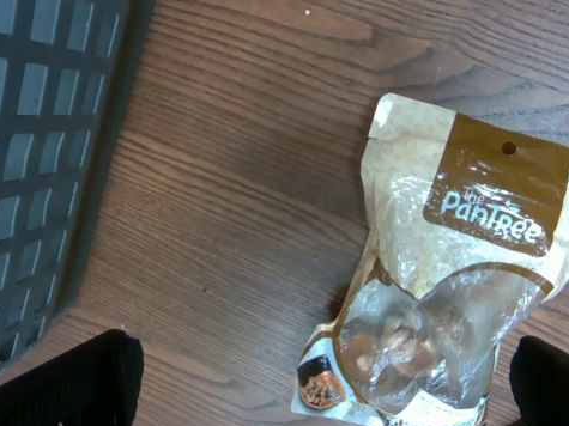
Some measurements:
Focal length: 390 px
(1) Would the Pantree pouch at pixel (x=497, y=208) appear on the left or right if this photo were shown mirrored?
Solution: left
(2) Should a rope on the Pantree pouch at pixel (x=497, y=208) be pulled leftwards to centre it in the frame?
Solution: yes
